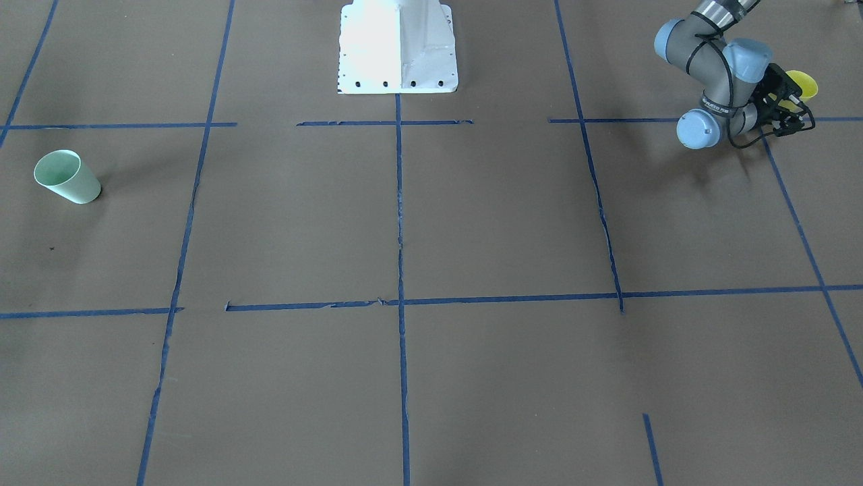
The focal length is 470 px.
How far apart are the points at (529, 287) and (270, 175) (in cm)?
55.1
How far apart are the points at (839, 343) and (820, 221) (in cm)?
25.4
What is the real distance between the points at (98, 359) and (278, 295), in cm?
30.2
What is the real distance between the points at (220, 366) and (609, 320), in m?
0.679
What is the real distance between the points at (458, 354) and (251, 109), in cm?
67.0
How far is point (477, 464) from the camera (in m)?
0.729
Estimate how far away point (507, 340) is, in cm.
81.5
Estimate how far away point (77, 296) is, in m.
0.812
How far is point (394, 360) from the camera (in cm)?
79.4
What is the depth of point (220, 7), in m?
1.116
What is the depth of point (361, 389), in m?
0.774
